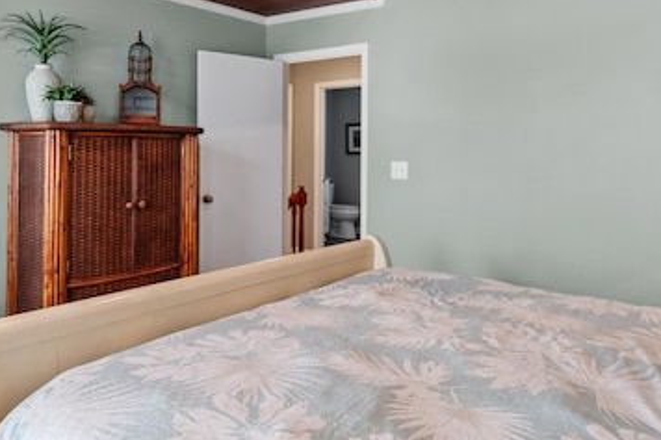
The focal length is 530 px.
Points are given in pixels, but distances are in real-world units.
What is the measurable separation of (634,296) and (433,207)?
1111mm

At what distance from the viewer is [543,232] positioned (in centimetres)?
299

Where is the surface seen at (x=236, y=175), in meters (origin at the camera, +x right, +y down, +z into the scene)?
(-0.70, -0.34, 3.85)

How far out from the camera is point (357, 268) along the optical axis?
253 centimetres

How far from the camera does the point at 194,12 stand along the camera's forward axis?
11.8ft

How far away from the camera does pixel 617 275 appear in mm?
2812

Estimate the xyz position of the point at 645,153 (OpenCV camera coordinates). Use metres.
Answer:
(1.52, -0.34, 2.69)

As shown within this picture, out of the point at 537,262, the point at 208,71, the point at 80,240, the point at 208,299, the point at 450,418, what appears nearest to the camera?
the point at 450,418

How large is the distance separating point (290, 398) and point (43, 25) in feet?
8.68

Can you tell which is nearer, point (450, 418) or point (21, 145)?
point (450, 418)

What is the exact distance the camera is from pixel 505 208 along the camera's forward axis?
309 centimetres

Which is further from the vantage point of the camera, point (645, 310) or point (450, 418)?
point (645, 310)

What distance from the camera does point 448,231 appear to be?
330 cm

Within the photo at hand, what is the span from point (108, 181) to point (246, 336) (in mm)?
1555

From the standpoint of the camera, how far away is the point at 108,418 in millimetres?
1031

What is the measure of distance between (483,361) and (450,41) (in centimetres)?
230

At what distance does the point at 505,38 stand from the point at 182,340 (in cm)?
247

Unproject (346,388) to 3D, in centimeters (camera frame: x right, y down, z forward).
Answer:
(3, 36, 121)

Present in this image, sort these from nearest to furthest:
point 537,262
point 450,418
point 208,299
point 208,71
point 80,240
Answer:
point 450,418
point 208,299
point 80,240
point 537,262
point 208,71

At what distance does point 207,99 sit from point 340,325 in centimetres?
245

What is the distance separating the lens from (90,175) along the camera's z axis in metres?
2.56

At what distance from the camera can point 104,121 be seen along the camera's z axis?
315cm

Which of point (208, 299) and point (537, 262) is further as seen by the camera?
point (537, 262)
